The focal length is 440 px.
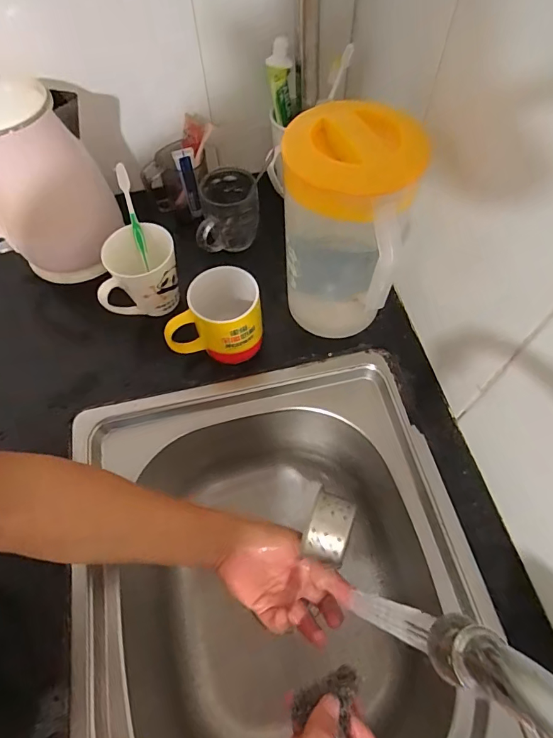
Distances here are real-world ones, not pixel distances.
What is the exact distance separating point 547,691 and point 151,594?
0.523 metres

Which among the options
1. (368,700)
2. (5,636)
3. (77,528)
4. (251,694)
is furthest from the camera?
(251,694)

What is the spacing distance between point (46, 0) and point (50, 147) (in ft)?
1.212

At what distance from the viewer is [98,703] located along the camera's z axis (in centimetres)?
39.5

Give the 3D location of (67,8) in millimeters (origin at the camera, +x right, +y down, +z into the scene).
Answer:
(-324, -557, 666)

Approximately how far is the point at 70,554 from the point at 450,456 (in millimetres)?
392

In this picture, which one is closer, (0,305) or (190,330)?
(190,330)

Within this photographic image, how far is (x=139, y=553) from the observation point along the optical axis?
383mm

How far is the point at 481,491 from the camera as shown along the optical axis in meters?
0.464

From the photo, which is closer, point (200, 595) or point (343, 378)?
point (343, 378)

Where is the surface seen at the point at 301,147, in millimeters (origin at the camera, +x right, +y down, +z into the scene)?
(23, -199, 389)

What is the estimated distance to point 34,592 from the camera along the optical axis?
1.614 ft

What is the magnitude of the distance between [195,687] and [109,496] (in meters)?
0.319

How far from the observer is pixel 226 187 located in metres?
0.608

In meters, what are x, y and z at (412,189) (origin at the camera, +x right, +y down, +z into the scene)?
(0.117, -0.154, 0.373)

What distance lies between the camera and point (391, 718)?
49.0 centimetres

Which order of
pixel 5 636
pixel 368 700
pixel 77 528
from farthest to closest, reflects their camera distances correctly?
pixel 368 700 → pixel 5 636 → pixel 77 528

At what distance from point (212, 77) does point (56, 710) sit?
0.868 meters

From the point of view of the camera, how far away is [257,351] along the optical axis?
0.548 m

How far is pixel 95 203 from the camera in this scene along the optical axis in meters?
0.541

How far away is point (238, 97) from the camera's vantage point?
0.736m

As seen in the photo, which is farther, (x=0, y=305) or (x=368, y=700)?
(x=0, y=305)

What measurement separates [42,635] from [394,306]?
55.9cm
